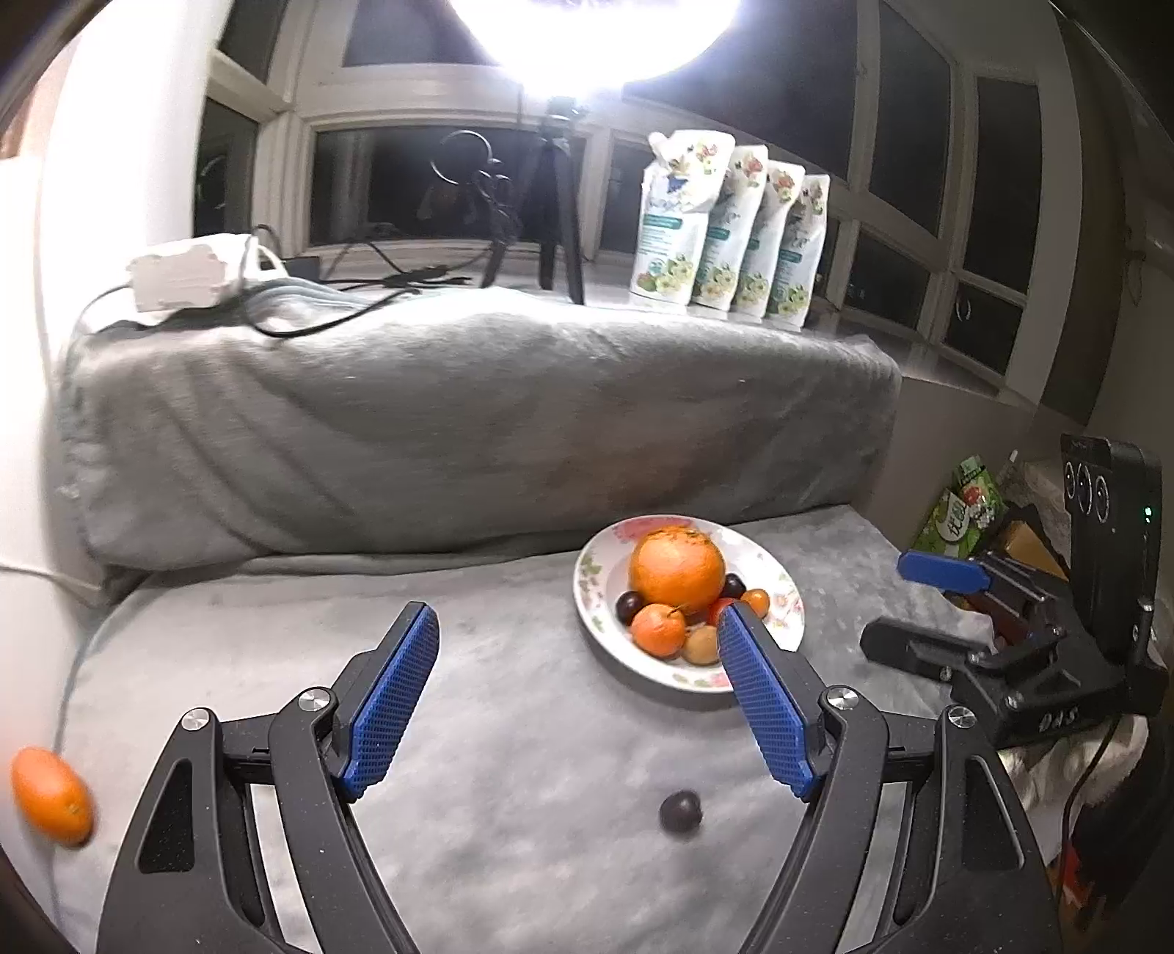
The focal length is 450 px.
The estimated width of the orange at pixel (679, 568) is 6.9 centimetres.
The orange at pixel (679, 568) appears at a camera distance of 30.5 centimetres.
